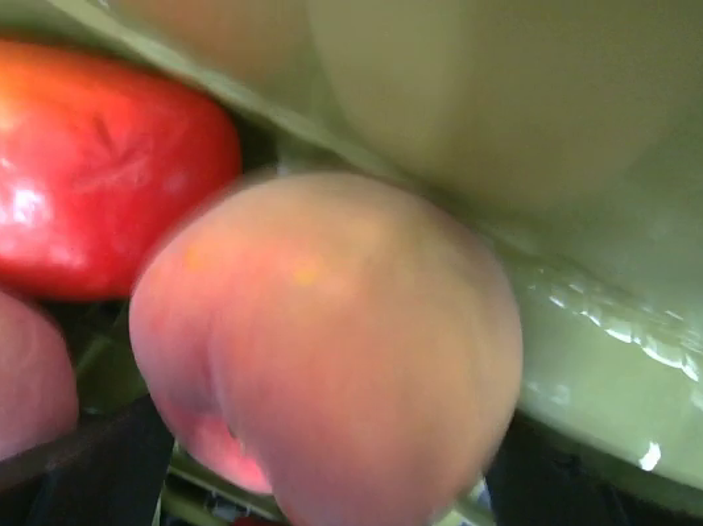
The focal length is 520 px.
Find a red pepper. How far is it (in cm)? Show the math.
Position in the image: (56, 158)
Edges: (47, 296), (80, 53)
Apparent size = √((80 - 47)² + (296 - 53)²) = 245 px
Physical size ≈ 5.1 cm
Distance from the camera = focal length × physical size / apparent size = 520 × 5.1 / 245 = 10.8 cm
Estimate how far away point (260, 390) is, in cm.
8.4
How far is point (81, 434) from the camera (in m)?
0.10
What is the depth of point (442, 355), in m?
0.09
